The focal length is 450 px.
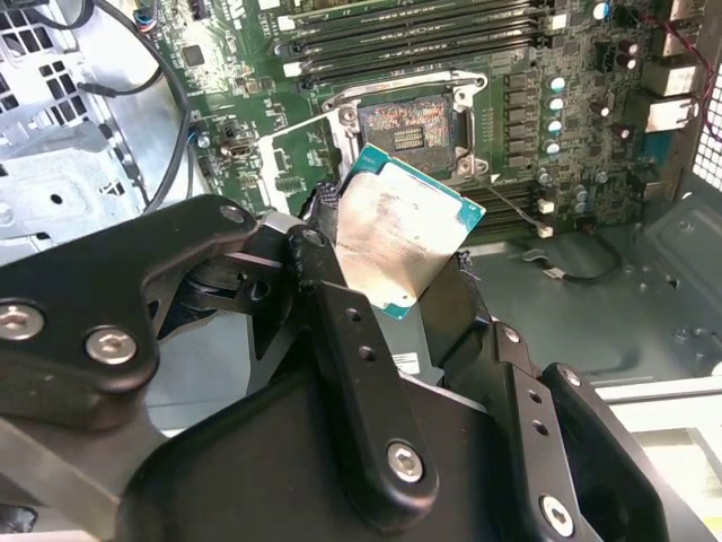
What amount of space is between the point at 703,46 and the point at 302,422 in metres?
0.293

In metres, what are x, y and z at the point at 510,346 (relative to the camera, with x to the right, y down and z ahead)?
(0.039, 0.020, 0.114)

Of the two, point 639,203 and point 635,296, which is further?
point 639,203

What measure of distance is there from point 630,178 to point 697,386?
0.497 ft

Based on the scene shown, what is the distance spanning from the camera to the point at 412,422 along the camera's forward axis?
0.069 meters

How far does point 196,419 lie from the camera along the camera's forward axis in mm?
241

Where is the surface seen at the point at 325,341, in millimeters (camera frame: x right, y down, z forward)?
(-6, 13, 79)

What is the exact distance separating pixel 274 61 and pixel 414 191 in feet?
0.586

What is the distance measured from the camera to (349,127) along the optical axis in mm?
285

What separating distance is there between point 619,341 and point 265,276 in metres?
0.222

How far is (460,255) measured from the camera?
150 mm

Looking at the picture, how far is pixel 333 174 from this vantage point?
1.018ft

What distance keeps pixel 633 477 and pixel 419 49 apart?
0.801ft

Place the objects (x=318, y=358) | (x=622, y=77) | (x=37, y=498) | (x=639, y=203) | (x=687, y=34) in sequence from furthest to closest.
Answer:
(x=639, y=203) > (x=622, y=77) > (x=687, y=34) > (x=318, y=358) > (x=37, y=498)

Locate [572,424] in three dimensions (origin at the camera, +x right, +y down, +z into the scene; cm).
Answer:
(4.9, 3.5, 10.1)

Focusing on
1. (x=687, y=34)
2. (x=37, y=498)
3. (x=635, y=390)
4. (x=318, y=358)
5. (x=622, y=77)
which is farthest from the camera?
(x=622, y=77)

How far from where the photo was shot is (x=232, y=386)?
0.868 ft

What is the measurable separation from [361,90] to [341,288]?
21.3cm

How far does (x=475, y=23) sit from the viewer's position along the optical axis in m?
0.252

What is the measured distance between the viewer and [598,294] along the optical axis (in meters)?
0.280

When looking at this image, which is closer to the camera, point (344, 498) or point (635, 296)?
point (344, 498)

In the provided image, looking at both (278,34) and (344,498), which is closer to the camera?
(344,498)

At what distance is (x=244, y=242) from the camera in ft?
0.333
